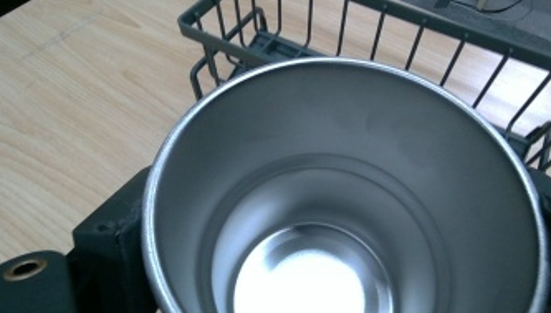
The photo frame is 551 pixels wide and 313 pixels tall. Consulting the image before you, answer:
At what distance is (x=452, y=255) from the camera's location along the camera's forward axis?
0.271 feet

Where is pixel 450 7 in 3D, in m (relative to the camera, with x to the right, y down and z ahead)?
(0.716, -0.608, 1.403)

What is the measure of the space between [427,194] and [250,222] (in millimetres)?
51

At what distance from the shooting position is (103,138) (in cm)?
30.4

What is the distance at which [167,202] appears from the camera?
68mm

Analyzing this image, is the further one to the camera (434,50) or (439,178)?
(434,50)

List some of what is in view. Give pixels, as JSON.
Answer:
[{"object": "wire basket", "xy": [416, 47]}]

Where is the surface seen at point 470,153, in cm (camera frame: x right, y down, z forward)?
(4.2, -0.1, 7.5)

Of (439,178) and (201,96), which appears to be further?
(201,96)

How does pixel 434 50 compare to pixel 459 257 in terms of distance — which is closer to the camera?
pixel 459 257

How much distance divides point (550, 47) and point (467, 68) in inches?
51.24

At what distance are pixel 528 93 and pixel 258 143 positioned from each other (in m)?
0.329

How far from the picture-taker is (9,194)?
28.0 cm

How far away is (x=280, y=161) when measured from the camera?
3.94 inches

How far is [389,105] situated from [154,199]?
56 millimetres

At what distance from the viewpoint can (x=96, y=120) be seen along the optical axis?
314 millimetres

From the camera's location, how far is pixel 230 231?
101 millimetres

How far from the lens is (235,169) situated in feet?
0.305
